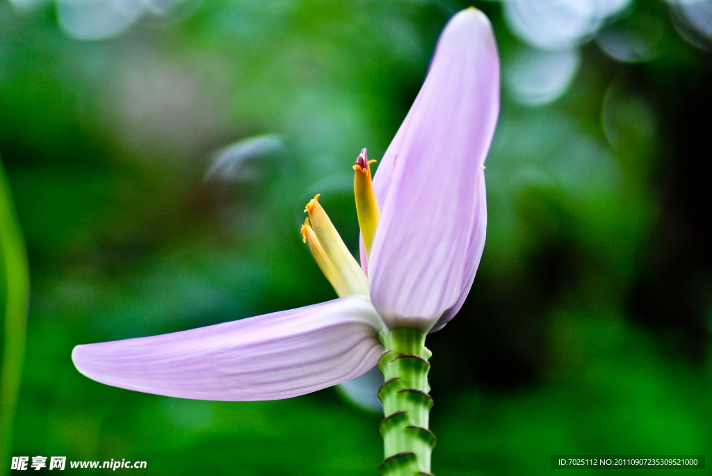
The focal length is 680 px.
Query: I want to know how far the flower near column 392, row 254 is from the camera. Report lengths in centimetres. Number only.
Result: 24
